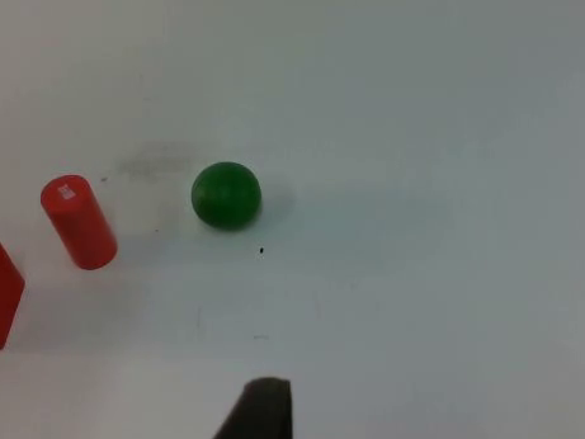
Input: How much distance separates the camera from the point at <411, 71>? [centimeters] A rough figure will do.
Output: approximately 60 centimeters
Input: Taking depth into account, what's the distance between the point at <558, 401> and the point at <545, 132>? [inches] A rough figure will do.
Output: approximately 8 inches
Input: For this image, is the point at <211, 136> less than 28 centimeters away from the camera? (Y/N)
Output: N
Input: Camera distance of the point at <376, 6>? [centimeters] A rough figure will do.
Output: approximately 66 centimeters
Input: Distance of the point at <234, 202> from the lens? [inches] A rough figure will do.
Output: approximately 19 inches
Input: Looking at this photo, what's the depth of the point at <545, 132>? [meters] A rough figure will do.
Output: approximately 0.54 meters
